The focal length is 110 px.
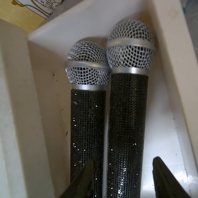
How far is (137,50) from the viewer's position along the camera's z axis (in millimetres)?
92

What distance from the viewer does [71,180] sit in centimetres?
13.0

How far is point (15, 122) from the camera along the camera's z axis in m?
0.109

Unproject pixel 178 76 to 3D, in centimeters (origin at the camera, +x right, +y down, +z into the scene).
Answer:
(5.4, -1.4, 6.5)

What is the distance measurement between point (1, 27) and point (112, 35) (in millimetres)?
92

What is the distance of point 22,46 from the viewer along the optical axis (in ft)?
0.412

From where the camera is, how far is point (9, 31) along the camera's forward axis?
118mm

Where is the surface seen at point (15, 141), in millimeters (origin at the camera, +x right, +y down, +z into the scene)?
(-66, 33, 108)

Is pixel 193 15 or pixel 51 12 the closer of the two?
pixel 193 15

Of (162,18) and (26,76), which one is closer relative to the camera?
(162,18)

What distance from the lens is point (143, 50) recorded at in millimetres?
92

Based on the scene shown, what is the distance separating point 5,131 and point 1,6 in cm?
54.4

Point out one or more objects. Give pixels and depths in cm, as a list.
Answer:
- drawer (182, 86): 6.4 cm

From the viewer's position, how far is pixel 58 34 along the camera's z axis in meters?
0.127

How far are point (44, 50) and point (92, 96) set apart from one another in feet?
0.258

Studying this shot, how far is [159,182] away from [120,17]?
0.138 m

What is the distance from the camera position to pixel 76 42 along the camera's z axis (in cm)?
14.0

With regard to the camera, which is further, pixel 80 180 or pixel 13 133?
pixel 13 133
